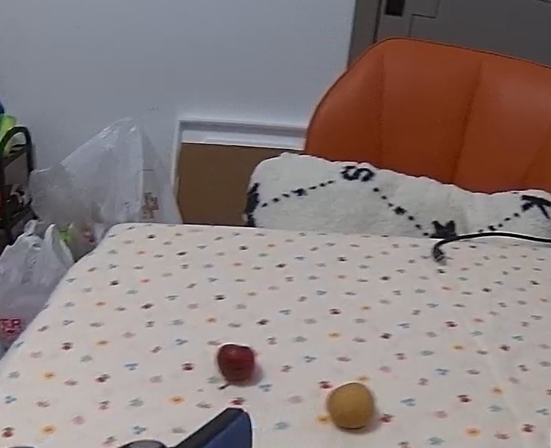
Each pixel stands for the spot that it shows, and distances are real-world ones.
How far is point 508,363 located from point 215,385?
200 millimetres

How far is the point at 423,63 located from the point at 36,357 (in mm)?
768

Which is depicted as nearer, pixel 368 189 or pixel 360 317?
pixel 360 317

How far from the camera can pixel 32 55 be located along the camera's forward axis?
1661 millimetres

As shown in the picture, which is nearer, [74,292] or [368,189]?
[74,292]

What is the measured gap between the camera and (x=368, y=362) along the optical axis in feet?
1.201

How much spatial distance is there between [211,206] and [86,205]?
0.373 meters

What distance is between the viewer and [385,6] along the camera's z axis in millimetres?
1560

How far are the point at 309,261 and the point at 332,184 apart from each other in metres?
0.356

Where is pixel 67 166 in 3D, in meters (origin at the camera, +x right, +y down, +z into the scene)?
(-0.582, -0.165, 1.520)

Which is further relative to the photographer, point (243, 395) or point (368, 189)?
point (368, 189)

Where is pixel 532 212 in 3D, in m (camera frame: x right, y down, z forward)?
(0.365, -0.021, 0.767)

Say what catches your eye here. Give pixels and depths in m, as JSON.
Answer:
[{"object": "small red fruit", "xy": [235, 361], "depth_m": 0.337}, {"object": "white fluffy cushion", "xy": [403, 201], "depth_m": 0.822}, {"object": "orange padded chair", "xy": [458, 128], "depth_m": 0.902}, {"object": "round tan fruit", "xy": [351, 404], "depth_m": 0.302}]

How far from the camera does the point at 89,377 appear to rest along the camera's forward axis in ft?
1.116

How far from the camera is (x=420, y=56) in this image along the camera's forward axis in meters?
0.913

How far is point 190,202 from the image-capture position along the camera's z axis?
170.4cm

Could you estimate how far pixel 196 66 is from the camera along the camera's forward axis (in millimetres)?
1670

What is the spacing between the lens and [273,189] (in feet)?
2.816
